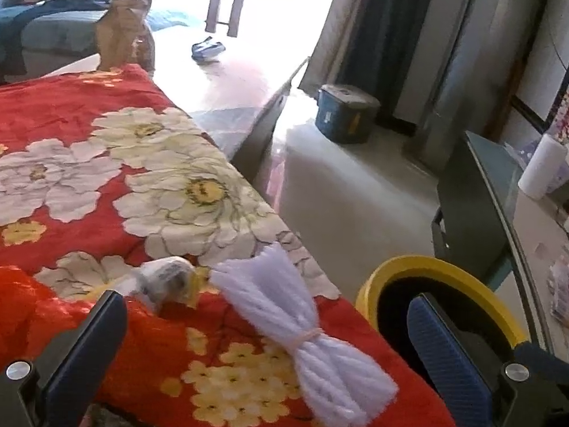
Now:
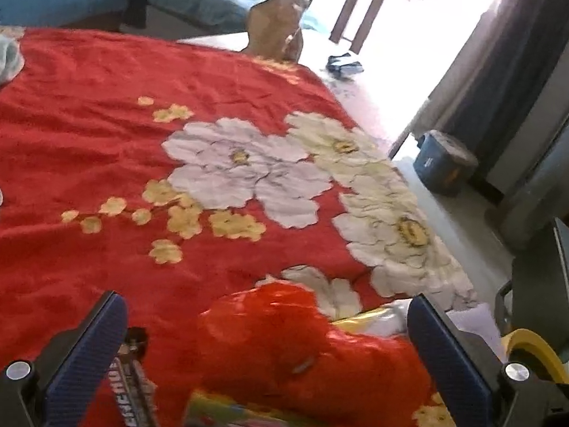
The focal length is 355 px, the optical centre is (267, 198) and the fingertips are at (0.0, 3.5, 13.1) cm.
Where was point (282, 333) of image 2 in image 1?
[0, 310]
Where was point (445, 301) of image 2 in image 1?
[240, 250]
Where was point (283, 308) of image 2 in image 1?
out of view
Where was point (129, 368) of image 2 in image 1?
out of view
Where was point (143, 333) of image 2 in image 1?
out of view
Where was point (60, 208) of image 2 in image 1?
out of view
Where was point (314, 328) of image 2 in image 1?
[21, 300]
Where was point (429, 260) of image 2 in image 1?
[224, 213]
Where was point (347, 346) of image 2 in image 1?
[49, 312]
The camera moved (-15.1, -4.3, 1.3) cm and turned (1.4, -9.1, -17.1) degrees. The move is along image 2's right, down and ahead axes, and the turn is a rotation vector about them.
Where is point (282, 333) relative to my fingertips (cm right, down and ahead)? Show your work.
Same point in image 1: (0, 310)
Lens distortion: too large to triangulate
Estimated depth: about 16.7 cm
Right of the camera: about 0.7 cm
Down from the camera: about 6.7 cm
Offset = (right, down, depth) - fingertips = (0.7, 6.7, 16.7) - (0.0, 3.5, 13.1) = (0.7, 3.2, 3.6) cm
Between the fingers? no
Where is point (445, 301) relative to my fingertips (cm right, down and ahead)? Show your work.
Same point in image 1: (240, 250)
Lens distortion: too large to triangulate
Estimated depth: about 28.5 cm
Right of the camera: about 16.2 cm
Down from the camera: about 9.4 cm
Offset = (right, down, depth) - fingertips = (16.2, 9.4, 28.5) - (0.0, 3.5, 13.1) = (16.2, 5.9, 15.4) cm
Between the fingers? no
